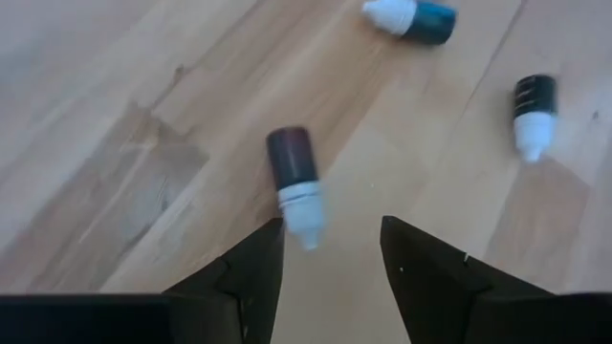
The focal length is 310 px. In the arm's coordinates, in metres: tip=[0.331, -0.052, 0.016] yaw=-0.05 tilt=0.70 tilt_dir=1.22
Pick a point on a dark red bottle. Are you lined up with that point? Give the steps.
Dark red bottle: pixel (293, 172)
Going straight down, the gripper lands at: (320, 235)
Gap right in the picture ≈ -0.014 m
Gap up in the picture ≈ 0.023 m
Picture right, in the arm's axes = (cos(yaw), sin(yaw)) = (cos(-0.05), sin(-0.05)) = (0.999, -0.050)
Picture up, in the arm's axes = (-sin(yaw), cos(yaw)) = (0.050, 0.999)
Move = gap right × picture right + gap up × picture up = -0.014 × (0.999, -0.050) + 0.023 × (0.050, 0.999) = (-0.013, 0.024) m
Target = tip + move = (0.331, -0.052) + (-0.013, 0.024) = (0.318, -0.028) m
Distance to move = √((-0.013)² + 0.024²) = 0.027 m
Lined up (within 0.02 m)? 0.027 ≥ 0.02, so no
